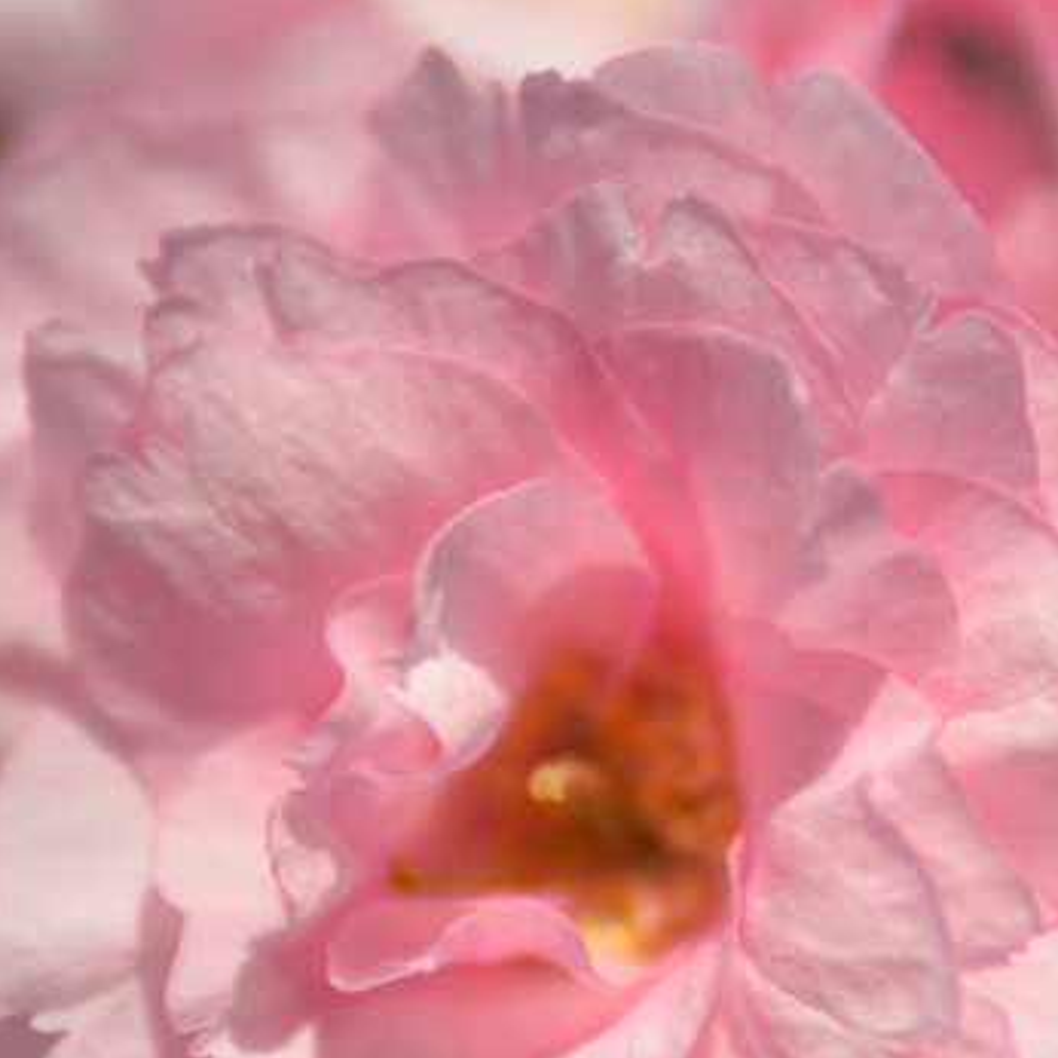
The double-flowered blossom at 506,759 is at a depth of 135 millimeters.
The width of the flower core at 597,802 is 9 millimeters.
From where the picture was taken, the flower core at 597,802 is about 136 millimeters away.
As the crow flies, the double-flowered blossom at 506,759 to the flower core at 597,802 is 3 millimeters.
